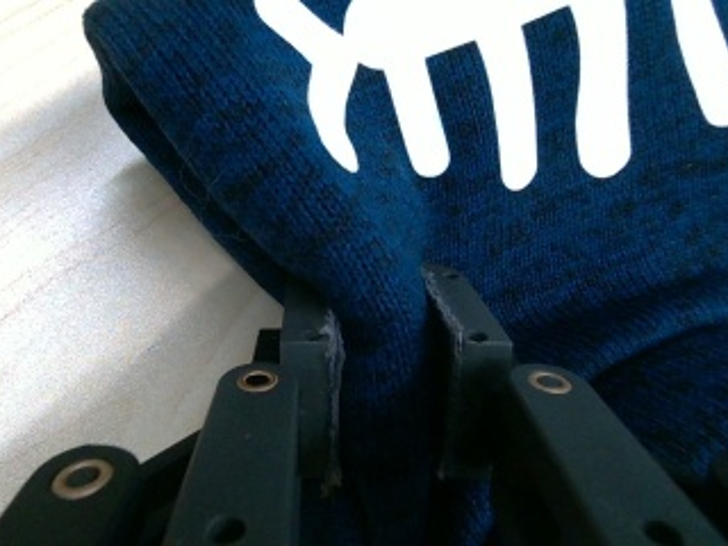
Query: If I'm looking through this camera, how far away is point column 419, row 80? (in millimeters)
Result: 95 mm, roughly.
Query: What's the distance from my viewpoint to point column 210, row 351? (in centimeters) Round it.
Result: That's 11 cm.
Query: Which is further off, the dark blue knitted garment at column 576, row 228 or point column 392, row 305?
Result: The dark blue knitted garment at column 576, row 228 is farther.
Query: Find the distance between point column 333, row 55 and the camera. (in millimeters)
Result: Approximately 88 mm.
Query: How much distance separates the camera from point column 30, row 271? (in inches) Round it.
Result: 4 in, roughly.
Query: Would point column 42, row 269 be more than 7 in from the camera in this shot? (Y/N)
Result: N
